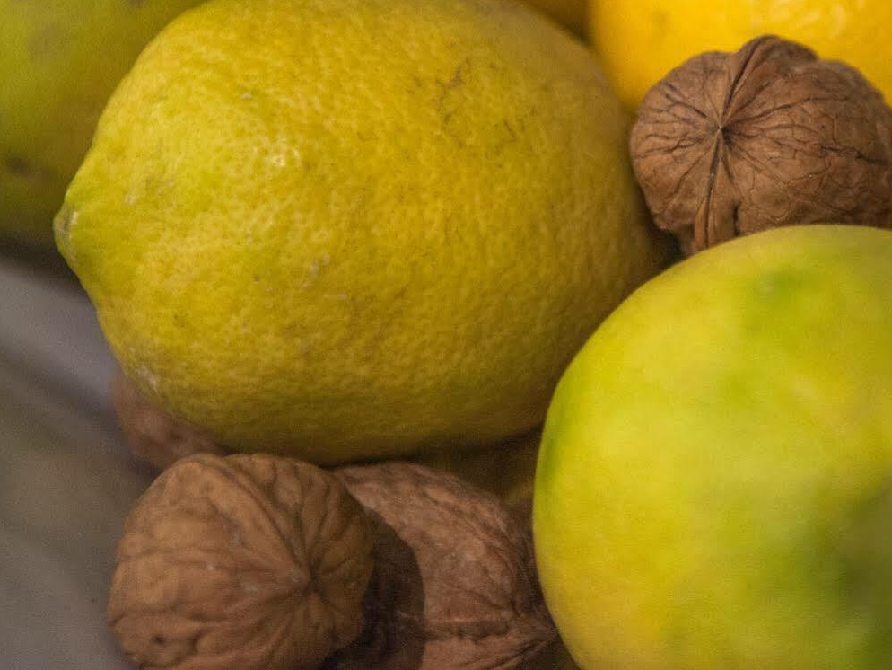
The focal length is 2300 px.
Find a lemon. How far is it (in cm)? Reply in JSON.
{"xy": [356, 218], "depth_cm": 30.8}
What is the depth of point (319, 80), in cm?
31.5
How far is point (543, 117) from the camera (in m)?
0.328
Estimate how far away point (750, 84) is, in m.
0.327
